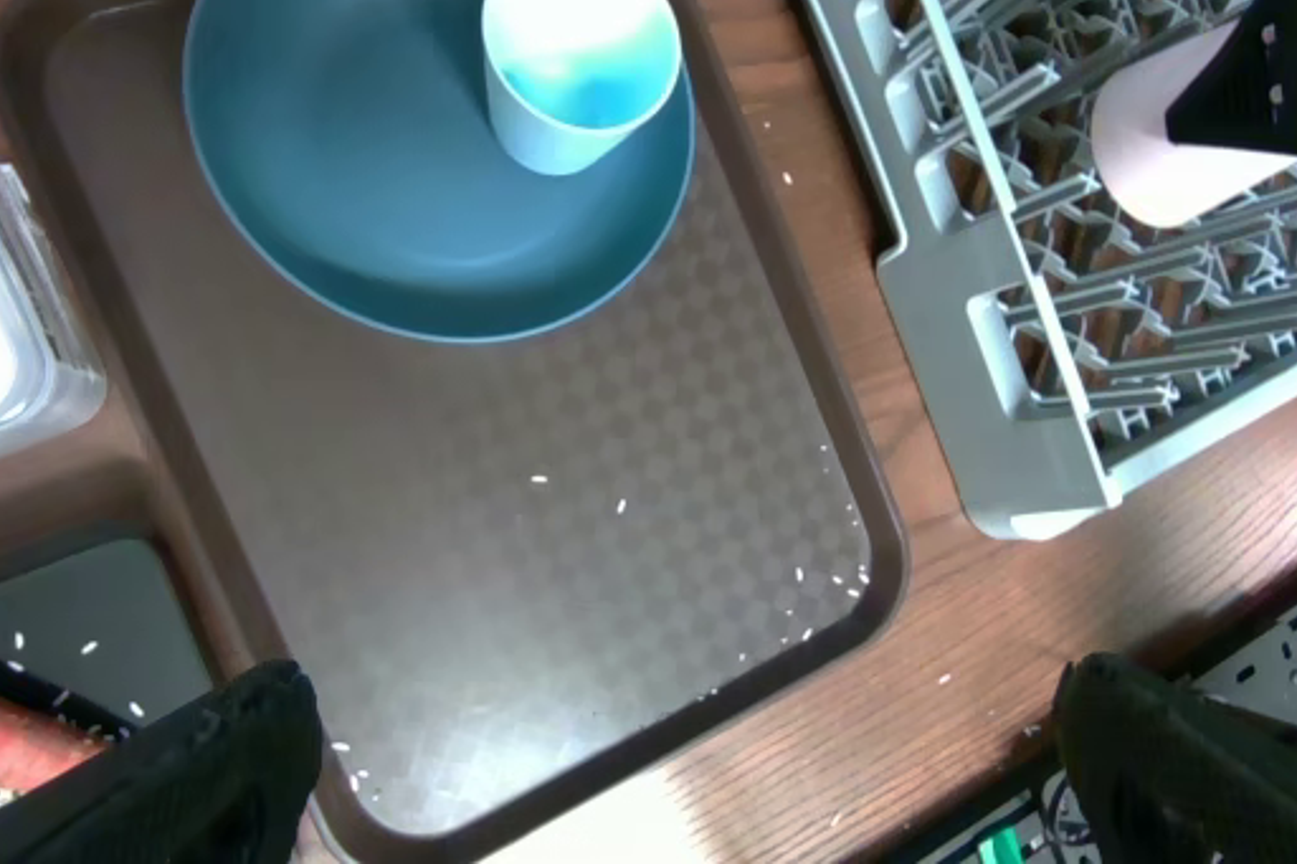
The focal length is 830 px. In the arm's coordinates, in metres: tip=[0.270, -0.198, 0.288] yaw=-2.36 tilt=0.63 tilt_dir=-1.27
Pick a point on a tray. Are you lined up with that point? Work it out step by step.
Tray: at (556, 533)
Where the gripper would land if it went straight down: (469, 539)
Offset right in the picture ~ 0.039 m
Offset up in the picture ~ 0.002 m
Picture right, in the arm's axes = (cos(yaw), sin(yaw)) = (cos(-2.36), sin(-2.36)) = (-0.710, -0.704)
Picture up, in the arm's axes = (-sin(yaw), cos(yaw)) = (0.704, -0.710)
Move = offset right * picture right + offset up * picture up = 0.039 * (-0.710, -0.704) + 0.002 * (0.704, -0.710) = (-0.026, -0.029) m
Target = tip + move = (0.270, -0.198) + (-0.026, -0.029) = (0.244, -0.227) m
Distance to move = sqrt((-0.026)**2 + (-0.029)**2) = 0.039 m
Lined up (within 0.02 m)? 0.039 >= 0.02, so no
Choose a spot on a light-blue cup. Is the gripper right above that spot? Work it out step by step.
Light-blue cup: at (578, 19)
Where the gripper would land if it went straight down: (469, 539)
Offset right in the picture ~ 0.032 m
Offset up in the picture ~ 0.216 m
Picture right, in the arm's axes = (cos(yaw), sin(yaw)) = (cos(-2.36), sin(-2.36)) = (-0.710, -0.704)
Picture up, in the arm's axes = (-sin(yaw), cos(yaw)) = (0.704, -0.710)
Move = offset right * picture right + offset up * picture up = 0.032 * (-0.710, -0.704) + 0.216 * (0.704, -0.710) = (0.129, -0.176) m
Target = tip + move = (0.270, -0.198) + (0.129, -0.176) = (0.399, -0.374) m
Distance to move = sqrt(0.129**2 + (-0.176)**2) = 0.218 m
Lined up (within 0.02 m)? 0.218 >= 0.02, so no
